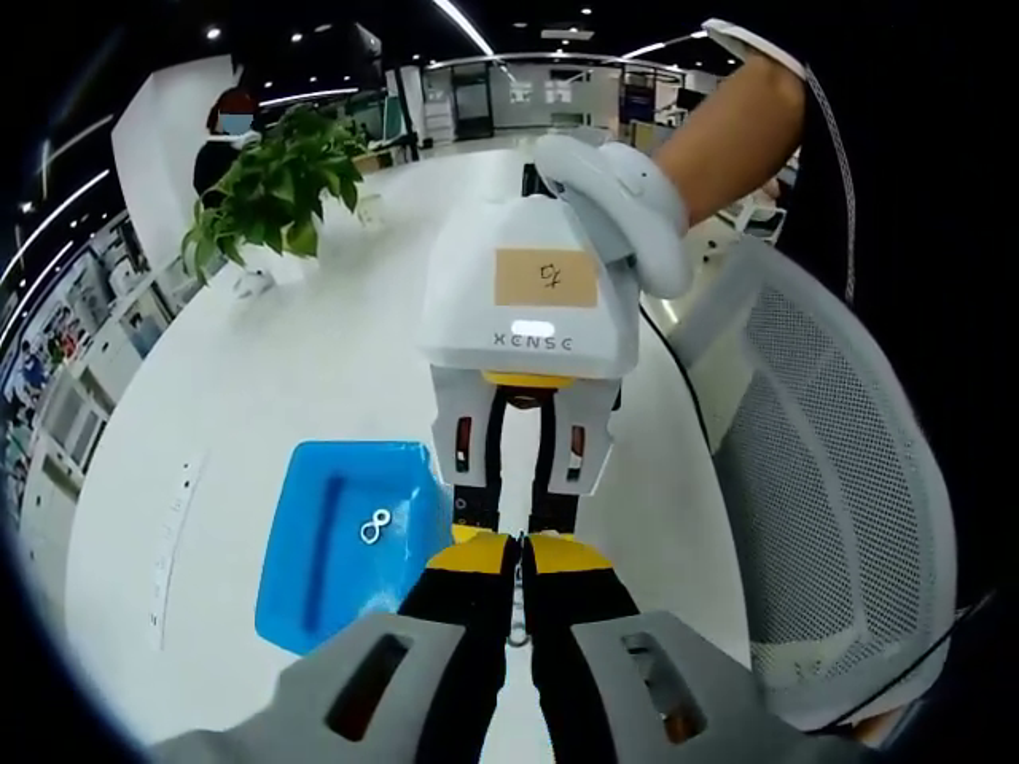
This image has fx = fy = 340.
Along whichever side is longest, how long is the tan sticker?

2.5 cm

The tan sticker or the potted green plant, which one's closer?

the tan sticker

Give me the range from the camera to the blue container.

20.1 cm

